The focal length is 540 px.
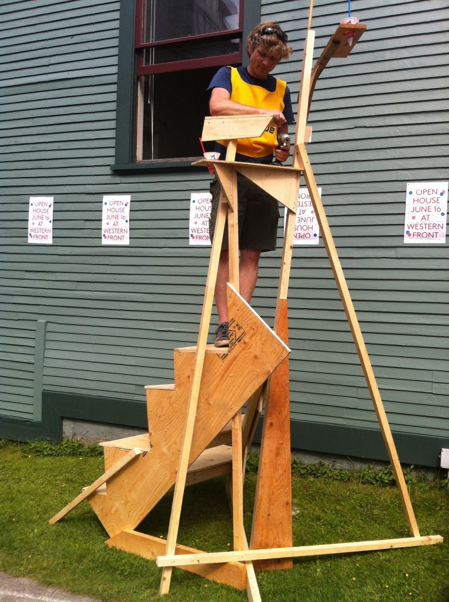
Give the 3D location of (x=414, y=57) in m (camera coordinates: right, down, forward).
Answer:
(1.33, -1.71, 3.77)

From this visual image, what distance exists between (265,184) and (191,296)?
2012 millimetres

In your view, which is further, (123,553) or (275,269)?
(275,269)

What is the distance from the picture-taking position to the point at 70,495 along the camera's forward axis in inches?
146

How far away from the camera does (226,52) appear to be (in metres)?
4.45

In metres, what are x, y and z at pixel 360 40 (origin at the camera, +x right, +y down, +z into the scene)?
(0.99, -1.89, 3.92)

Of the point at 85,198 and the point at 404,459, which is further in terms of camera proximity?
the point at 85,198

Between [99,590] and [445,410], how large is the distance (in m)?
2.46

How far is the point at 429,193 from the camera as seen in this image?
12.2 ft

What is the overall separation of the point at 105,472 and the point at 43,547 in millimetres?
522

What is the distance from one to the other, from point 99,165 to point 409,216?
274 cm

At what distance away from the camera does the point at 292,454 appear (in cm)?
409

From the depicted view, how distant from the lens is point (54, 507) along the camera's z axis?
3498 millimetres

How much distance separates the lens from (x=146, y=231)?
4672 millimetres

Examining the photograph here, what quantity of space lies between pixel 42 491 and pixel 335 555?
214cm

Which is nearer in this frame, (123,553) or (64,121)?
(123,553)

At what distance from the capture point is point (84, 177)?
4934 millimetres

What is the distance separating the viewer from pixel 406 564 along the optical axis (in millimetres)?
2611

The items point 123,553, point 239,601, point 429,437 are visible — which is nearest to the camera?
point 239,601

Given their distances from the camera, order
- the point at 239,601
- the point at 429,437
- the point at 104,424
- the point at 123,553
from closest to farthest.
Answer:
the point at 239,601
the point at 123,553
the point at 429,437
the point at 104,424

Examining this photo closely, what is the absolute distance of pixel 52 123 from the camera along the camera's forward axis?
16.7ft

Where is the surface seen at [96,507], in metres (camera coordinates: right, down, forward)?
(-0.71, 1.15, 3.00)

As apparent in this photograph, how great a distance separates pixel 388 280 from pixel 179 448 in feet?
6.61
